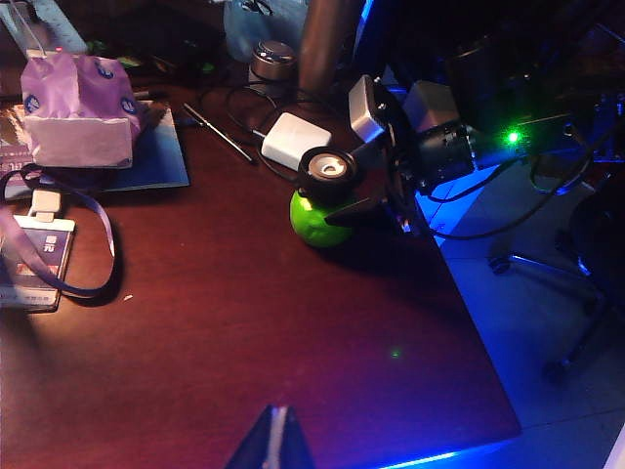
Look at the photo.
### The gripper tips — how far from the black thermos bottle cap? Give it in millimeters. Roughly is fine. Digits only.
388

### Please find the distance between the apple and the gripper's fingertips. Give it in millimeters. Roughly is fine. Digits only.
402

